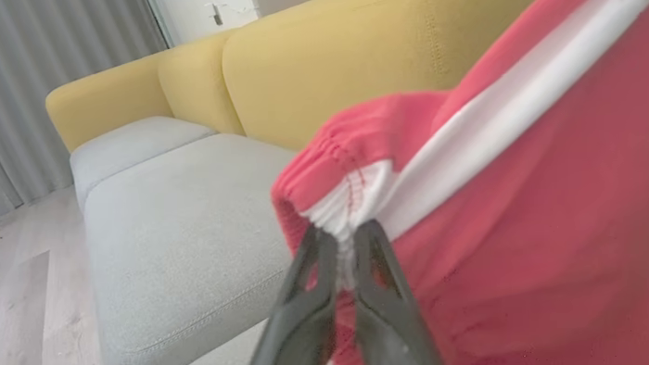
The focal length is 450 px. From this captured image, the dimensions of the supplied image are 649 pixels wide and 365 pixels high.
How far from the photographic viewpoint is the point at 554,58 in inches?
4.63

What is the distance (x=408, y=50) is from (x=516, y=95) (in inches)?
25.72

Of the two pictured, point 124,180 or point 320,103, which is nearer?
point 320,103

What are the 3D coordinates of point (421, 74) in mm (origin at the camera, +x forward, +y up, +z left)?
(734, 175, -158)

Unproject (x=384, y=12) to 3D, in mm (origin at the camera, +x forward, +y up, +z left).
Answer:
(778, 292, -103)

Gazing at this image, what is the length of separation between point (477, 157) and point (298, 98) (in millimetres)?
1068

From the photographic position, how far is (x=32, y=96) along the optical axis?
323.5 centimetres

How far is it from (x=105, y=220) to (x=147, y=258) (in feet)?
1.278

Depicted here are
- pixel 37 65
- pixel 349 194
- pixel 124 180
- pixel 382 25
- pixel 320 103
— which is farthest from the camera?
pixel 37 65

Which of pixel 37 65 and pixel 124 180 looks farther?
pixel 37 65

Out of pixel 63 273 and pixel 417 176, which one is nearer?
pixel 417 176

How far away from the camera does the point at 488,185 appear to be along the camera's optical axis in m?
0.125

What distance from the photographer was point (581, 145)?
13.6 centimetres

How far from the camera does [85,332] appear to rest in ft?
4.517

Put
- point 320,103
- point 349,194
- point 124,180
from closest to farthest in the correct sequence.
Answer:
point 349,194 → point 320,103 → point 124,180

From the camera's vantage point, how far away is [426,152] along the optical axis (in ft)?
0.369

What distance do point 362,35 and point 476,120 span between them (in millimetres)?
756

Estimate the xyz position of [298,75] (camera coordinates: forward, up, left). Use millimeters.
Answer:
(1108, 259, 63)

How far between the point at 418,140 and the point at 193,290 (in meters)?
0.628

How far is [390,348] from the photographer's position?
7.0 centimetres

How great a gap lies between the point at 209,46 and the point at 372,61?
3.725 feet

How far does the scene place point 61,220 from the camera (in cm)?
260.7

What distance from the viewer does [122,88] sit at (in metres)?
2.687
